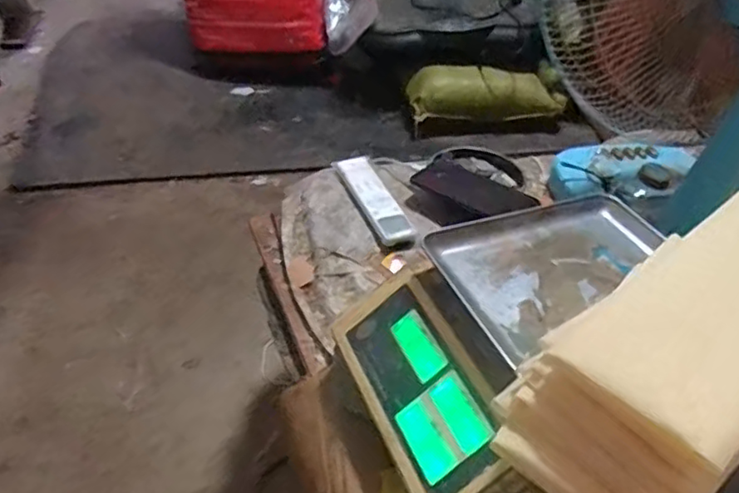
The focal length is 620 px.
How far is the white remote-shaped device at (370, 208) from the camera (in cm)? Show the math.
Endpoints: (350, 158), (403, 248)
Real size ~ 13.7 cm
Size in pixels = sqrt((403 - 350)**2 + (248 - 158)**2) = 104 px
Depth = focal length * real size / size in pixels = 620 * 13.7 / 104 = 81.7 cm
